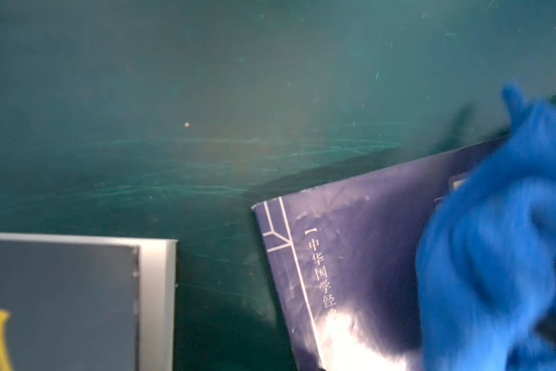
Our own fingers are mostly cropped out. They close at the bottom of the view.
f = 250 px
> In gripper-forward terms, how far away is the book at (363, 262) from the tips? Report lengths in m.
0.018 meters.
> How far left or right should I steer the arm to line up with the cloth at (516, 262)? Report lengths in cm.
Right by 6.3 centimeters.
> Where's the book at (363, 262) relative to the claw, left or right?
Right.
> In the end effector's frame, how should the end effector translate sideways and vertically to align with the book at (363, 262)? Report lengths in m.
Right by 0.020 meters, up by 0.031 meters.
